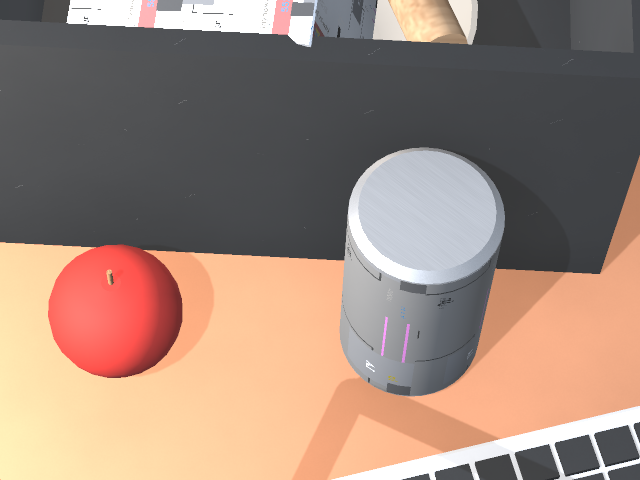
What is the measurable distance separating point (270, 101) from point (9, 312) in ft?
0.619

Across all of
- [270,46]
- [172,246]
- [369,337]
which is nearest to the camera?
[270,46]

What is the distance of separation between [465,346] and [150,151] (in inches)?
6.55

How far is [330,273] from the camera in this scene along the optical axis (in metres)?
0.895

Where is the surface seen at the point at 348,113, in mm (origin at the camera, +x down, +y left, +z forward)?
(-54, -12, 783)

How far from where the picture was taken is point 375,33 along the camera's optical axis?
955 millimetres

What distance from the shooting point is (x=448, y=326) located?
80.0 centimetres

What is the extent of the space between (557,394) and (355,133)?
16.8cm

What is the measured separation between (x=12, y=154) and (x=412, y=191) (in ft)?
0.604

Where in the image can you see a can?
(418, 269)

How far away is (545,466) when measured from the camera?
831mm

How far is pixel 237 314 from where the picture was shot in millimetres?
883

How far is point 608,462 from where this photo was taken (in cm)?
83.3

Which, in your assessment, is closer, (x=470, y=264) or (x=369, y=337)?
(x=470, y=264)

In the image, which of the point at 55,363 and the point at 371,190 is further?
the point at 55,363

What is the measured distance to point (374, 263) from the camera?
2.507 ft

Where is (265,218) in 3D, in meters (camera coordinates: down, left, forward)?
(-0.010, 0.026, 0.866)

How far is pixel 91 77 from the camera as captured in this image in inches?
30.24
